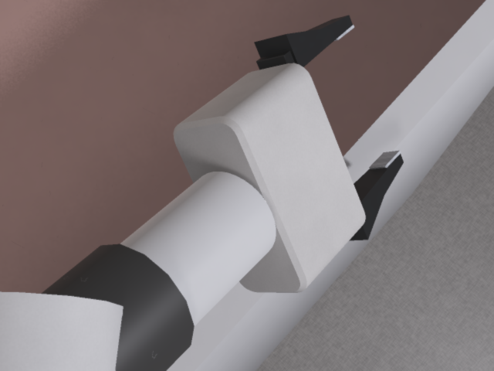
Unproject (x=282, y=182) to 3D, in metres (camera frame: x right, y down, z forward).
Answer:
(0.016, -0.002, 0.400)

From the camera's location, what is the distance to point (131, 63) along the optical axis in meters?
0.884

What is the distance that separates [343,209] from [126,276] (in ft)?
0.456

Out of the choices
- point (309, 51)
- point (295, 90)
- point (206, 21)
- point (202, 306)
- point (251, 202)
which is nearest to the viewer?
point (202, 306)

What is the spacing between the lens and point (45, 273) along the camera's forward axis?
832 millimetres

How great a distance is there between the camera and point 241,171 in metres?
0.393

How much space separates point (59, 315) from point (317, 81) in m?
0.619

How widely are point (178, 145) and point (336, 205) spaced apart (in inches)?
3.28

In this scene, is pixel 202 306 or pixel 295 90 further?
pixel 295 90

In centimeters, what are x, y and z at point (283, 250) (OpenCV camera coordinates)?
(1.7, 3.0, 40.4)

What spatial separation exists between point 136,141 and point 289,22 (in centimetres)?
19.8

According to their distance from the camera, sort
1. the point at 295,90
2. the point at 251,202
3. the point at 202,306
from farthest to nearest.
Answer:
the point at 295,90 > the point at 251,202 > the point at 202,306

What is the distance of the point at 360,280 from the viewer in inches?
66.18

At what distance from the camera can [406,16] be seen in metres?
0.895

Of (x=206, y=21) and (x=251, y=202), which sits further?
(x=206, y=21)

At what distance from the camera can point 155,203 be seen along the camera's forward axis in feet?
2.783

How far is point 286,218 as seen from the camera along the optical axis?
1.315ft

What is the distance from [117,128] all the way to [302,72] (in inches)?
18.62

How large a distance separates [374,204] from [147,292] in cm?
18.3

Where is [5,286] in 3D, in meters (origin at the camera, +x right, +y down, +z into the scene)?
(-0.229, 0.095, 0.829)

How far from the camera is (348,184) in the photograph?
0.438m

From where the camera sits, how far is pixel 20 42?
0.890 meters

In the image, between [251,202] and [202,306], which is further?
[251,202]
